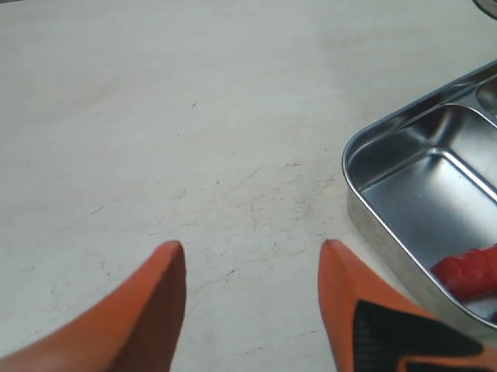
fingertip plane to the sausage near (467, 271) (inches): 4
the box near (365, 225) distance to camera (inches): 10
the box near (365, 225) offset from gripper (L/R) (inches): 3 right
